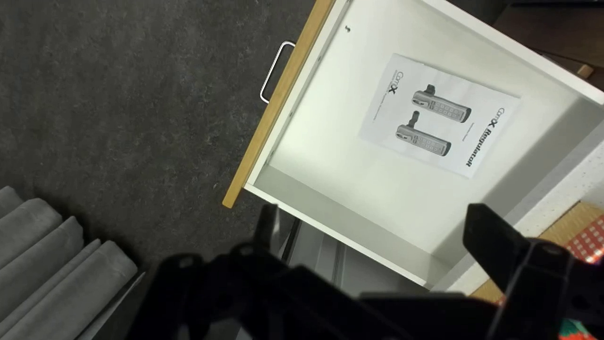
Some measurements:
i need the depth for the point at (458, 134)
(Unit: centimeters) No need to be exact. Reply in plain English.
The estimated depth of the point at (458, 134) from the camera is 59 cm.
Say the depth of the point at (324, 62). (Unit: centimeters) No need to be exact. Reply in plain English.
The point at (324, 62) sits 58 cm from the camera.
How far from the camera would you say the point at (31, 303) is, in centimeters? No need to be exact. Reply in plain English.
The distance from the camera to the point at (31, 303) is 160 cm.
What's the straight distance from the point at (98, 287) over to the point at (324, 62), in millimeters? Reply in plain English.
A straight line from the point at (98, 287) to the point at (324, 62) would be 1747 mm long.
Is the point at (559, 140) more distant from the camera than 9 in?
yep
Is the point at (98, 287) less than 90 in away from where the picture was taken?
yep
